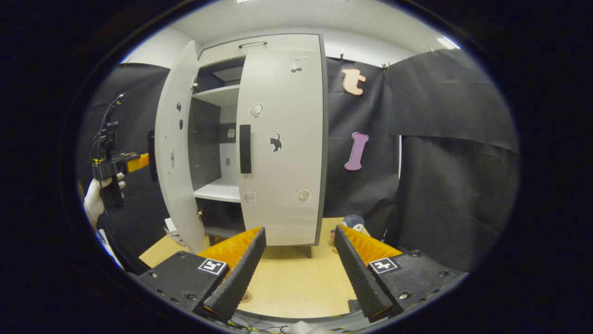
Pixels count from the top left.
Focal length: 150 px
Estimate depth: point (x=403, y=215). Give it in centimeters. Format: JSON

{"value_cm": 81.1}

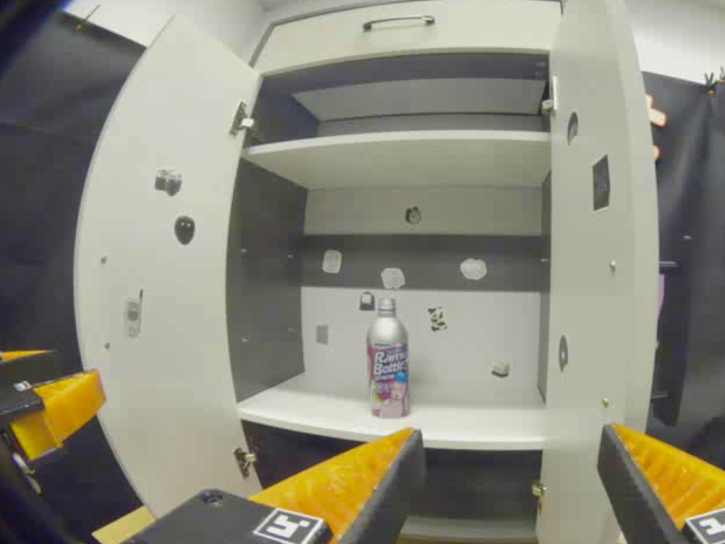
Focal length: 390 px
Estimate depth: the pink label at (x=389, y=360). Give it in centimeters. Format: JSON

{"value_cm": 57.6}

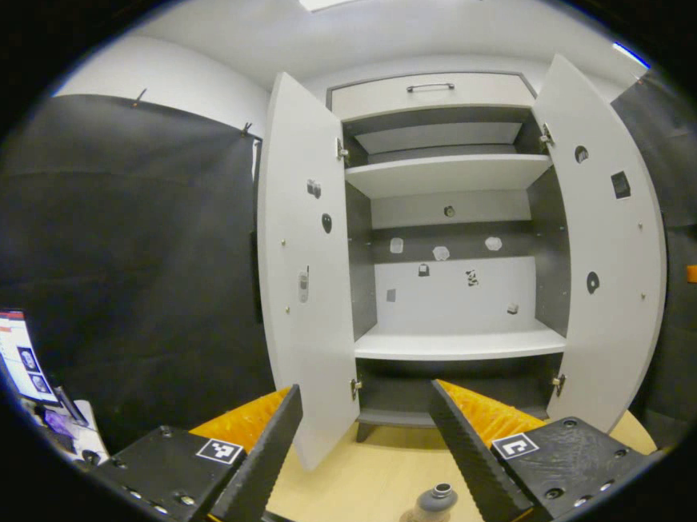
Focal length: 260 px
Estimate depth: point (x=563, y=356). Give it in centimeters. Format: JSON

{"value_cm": 34.0}

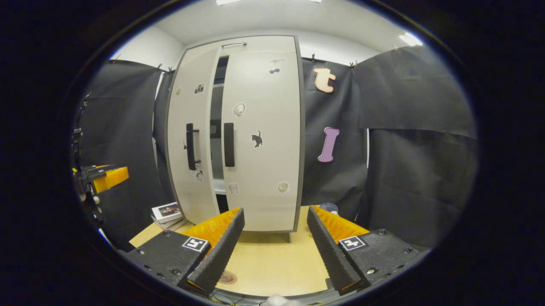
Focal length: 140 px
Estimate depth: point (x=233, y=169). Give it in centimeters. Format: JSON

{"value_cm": 44.6}

